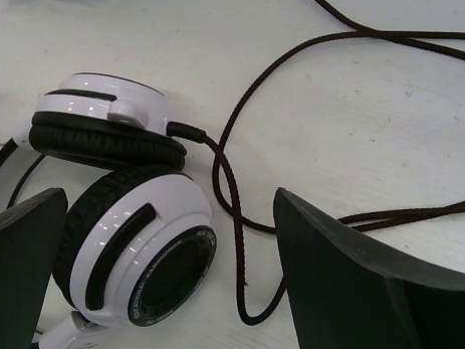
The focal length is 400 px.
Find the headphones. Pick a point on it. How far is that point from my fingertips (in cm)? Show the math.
Where the fingertips would meet: pixel (168, 200), depth ≈ 14.9 cm
Headphones: pixel (137, 251), depth ≈ 19.4 cm
Ahead = object depth - fingertip depth = 19.4 - 14.9 = 4.5 cm
Right of the fingertips ≈ -1.7 cm
Down from the fingertips ≈ 3.0 cm
Straight-line distance = √(ahead² + right² + down²) = √(4.5² + (-1.7)² + 3.0²) = 5.7 cm
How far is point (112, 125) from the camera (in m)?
0.218
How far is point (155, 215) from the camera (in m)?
0.200
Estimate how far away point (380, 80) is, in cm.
26.4
